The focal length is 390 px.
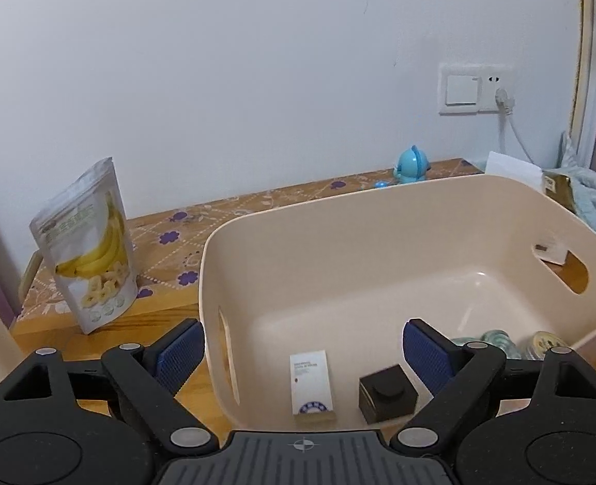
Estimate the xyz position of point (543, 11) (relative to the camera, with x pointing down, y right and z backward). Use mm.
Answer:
(-449, 480, -539)

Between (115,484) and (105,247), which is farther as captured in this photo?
(105,247)

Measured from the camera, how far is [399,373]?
260 mm

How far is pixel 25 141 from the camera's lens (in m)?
0.460

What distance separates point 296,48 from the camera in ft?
1.653

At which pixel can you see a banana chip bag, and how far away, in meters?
(91,251), 0.349 meters

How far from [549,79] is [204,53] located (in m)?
0.674

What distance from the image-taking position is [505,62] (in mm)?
585

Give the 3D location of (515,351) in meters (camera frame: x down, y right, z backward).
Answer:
(0.089, 0.174, -0.265)

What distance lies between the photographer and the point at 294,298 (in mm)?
364

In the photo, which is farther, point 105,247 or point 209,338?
point 105,247

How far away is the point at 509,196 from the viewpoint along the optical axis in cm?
33.7

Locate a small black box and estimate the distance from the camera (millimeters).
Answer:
(388, 394), 242 millimeters

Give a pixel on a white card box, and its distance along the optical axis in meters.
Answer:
(312,383), 0.291 meters

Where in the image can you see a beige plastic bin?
(461, 189)

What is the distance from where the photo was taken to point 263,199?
0.586 meters

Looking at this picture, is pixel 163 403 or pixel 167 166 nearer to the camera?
pixel 163 403

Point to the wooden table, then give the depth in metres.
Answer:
[161, 308], 0.402 metres

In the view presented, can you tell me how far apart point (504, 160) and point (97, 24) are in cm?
59.3

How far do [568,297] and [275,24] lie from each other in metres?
0.488

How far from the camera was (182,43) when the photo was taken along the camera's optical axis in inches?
18.08

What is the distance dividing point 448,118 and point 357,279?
414mm
